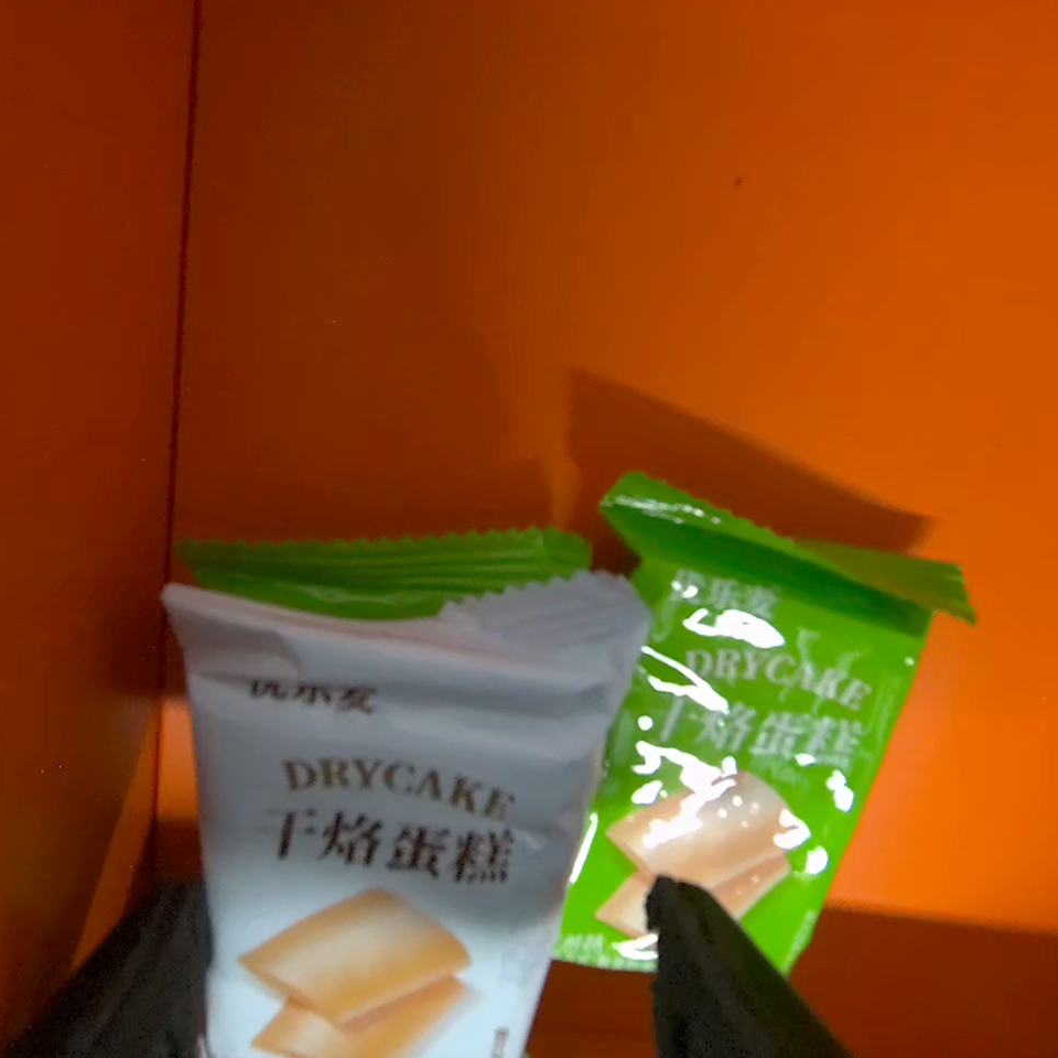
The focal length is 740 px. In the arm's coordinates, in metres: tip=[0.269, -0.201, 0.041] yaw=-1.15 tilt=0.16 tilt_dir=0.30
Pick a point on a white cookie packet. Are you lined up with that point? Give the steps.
White cookie packet: pixel (390, 843)
Spot straight below the gripper: (432, 933)
Offset right in the picture ≈ -0.005 m
Offset up in the picture ≈ 0.015 m
Picture right, in the arm's axes = (cos(yaw), sin(yaw)) = (cos(-1.15), sin(-1.15)) = (0.408, -0.913)
Picture up, in the arm's axes = (-sin(yaw), cos(yaw)) = (0.913, 0.408)
Move = offset right × picture right + offset up × picture up = -0.005 × (0.408, -0.913) + 0.015 × (0.913, 0.408) = (0.012, 0.011) m
Goal = tip + move = (0.269, -0.201) + (0.012, 0.011) = (0.281, -0.190) m
Length of the move = √(0.012² + 0.011²) = 0.016 m
Lined up (within 0.02 m)? 0.016 < 0.02, so yes
